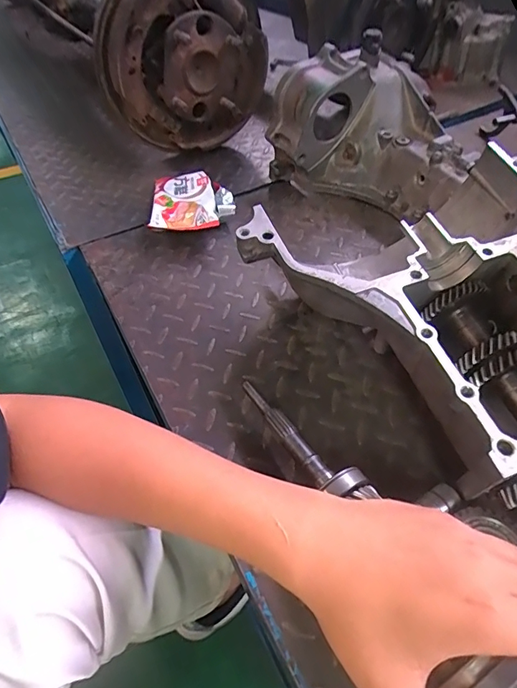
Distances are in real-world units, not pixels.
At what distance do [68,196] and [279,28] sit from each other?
2.579 ft

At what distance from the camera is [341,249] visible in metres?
0.565

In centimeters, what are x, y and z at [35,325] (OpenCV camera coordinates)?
(-77.1, -6.3, 150.2)

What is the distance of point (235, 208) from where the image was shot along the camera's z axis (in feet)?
1.941

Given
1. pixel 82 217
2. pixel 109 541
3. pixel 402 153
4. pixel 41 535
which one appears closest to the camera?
pixel 41 535

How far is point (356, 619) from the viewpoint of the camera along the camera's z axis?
0.225 m

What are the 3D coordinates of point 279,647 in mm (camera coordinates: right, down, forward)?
(15, 207, 297)

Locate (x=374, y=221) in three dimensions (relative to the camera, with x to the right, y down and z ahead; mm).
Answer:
(159, -170, 600)

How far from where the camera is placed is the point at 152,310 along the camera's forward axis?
19.59 inches

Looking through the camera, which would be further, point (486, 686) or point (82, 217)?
point (82, 217)

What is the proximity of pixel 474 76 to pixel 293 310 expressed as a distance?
2.429ft

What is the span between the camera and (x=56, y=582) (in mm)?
271

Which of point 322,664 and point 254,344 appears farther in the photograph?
point 254,344

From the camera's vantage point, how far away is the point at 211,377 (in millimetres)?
438

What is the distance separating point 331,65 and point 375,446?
1.588 feet

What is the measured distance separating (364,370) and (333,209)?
10.91 inches

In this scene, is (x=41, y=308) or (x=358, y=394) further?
(x=41, y=308)

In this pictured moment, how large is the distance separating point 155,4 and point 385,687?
721 mm

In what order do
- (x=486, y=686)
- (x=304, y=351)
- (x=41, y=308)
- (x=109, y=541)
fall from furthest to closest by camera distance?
(x=41, y=308) > (x=304, y=351) > (x=109, y=541) > (x=486, y=686)

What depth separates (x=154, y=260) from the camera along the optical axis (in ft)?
1.800

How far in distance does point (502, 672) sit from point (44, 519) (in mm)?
280

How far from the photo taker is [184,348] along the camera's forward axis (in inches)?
18.14

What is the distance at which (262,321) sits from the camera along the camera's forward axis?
0.487m
